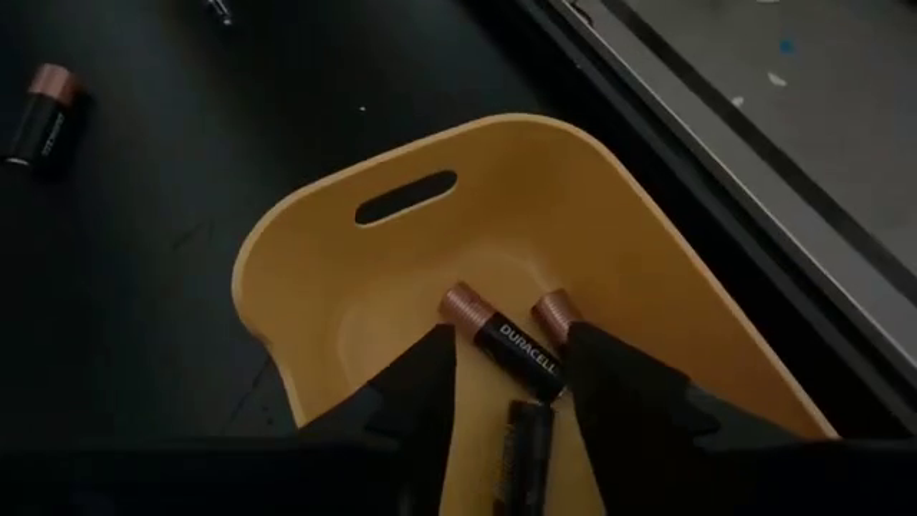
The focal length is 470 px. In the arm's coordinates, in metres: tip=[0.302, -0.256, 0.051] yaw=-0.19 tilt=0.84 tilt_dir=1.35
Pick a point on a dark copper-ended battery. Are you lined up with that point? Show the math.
Dark copper-ended battery: pixel (515, 349)
Where the gripper would land if it went straight down: (488, 388)
Offset right in the picture ≈ 0.008 m
Offset up in the picture ≈ 0.010 m
Picture right, in the arm's axes = (cos(yaw), sin(yaw)) = (cos(-0.19), sin(-0.19)) = (0.982, -0.189)
Picture up, in the arm's axes = (-sin(yaw), cos(yaw)) = (0.189, 0.982)
Move = offset right * picture right + offset up * picture up = 0.008 * (0.982, -0.189) + 0.010 * (0.189, 0.982) = (0.010, 0.008) m
Target = tip + move = (0.302, -0.256) + (0.010, 0.008) = (0.312, -0.248) m
Length of the move = sqrt(0.010^2 + 0.008^2) = 0.013 m
Lined up (within 0.02 m)? 0.013 < 0.02, so yes
